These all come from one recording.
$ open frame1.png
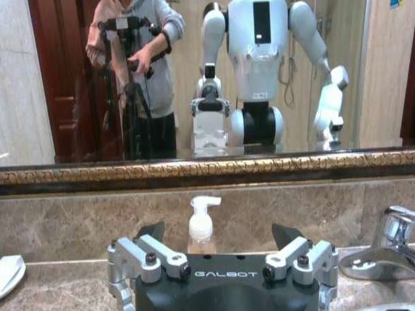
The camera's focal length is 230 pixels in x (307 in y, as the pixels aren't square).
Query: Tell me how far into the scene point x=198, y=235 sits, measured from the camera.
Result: 35 centimeters
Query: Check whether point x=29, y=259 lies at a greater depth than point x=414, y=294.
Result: Yes
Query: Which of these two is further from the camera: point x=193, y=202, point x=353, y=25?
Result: Point x=353, y=25
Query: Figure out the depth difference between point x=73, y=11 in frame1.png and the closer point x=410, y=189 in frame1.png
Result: 105 centimeters
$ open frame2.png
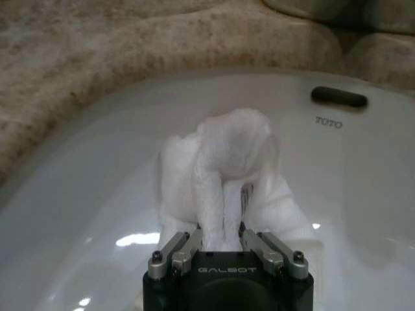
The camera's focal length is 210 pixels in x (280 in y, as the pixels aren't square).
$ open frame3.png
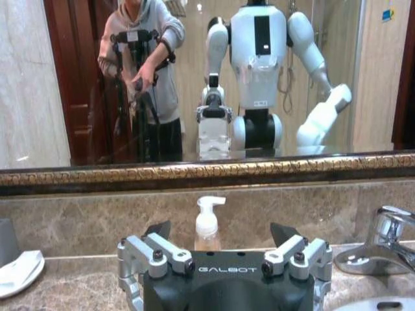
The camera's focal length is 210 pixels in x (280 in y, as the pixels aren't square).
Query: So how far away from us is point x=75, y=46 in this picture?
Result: 152 centimeters
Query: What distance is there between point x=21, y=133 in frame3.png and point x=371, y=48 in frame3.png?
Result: 211 centimeters
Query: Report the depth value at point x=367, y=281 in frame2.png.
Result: 25 centimeters
